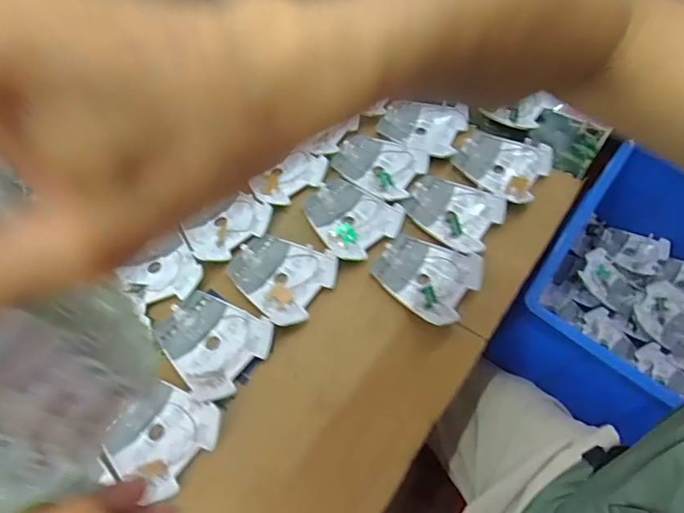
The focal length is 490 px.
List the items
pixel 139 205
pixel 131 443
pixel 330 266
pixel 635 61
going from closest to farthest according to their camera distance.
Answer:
pixel 139 205
pixel 635 61
pixel 131 443
pixel 330 266

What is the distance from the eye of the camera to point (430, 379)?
1.679 ft

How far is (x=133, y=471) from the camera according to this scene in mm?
444

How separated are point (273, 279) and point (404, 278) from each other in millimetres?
150

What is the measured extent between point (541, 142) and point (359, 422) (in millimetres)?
424

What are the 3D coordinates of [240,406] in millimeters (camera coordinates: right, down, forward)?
(-102, 150, 485)

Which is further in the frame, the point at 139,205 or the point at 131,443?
the point at 131,443

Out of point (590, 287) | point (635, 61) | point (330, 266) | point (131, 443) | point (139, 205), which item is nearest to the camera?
point (139, 205)

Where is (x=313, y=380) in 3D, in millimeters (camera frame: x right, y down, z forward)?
(-30, 129, 507)

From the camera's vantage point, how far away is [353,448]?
47.8 centimetres

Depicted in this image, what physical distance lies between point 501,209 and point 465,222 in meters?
0.045

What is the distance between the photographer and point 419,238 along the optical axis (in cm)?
58.0

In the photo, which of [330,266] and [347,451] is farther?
[330,266]

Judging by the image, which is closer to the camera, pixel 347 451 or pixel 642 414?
pixel 347 451

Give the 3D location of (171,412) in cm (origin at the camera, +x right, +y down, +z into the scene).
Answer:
(-17.0, 15.5, 48.0)

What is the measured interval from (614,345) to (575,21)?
714mm

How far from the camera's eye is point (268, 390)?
49.4 centimetres

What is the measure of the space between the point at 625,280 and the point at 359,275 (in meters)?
0.587

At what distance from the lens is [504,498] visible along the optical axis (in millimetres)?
557

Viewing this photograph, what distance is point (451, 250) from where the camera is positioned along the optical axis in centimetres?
56.6

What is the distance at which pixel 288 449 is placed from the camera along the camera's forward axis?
1.540 feet

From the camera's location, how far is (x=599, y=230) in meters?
0.916

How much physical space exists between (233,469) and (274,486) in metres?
0.042
